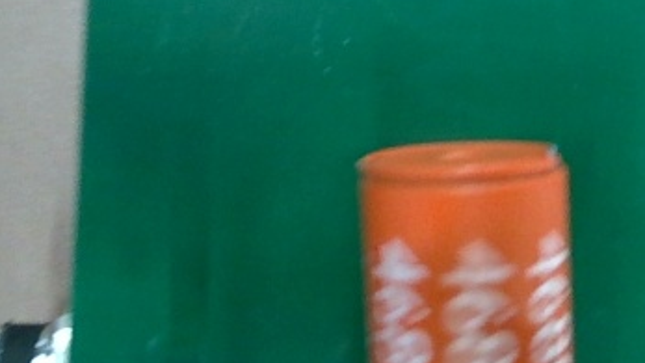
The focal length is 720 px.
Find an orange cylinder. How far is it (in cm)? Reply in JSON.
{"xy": [463, 216], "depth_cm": 14.1}
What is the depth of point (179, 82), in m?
0.165
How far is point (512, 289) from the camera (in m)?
0.144
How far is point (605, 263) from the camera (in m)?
0.186
